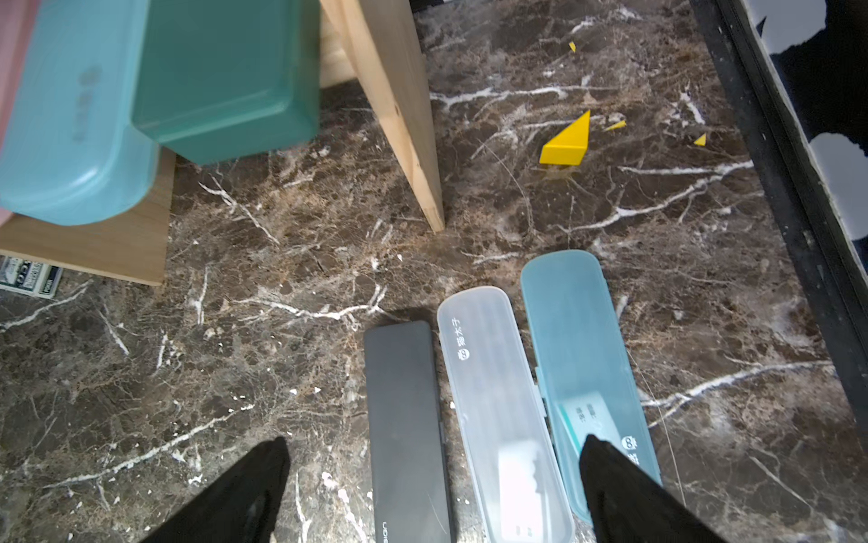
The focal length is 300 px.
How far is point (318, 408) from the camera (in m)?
0.33
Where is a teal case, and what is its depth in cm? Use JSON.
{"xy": [586, 381], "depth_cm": 27.0}
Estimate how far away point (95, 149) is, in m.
0.13
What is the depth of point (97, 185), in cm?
13.1
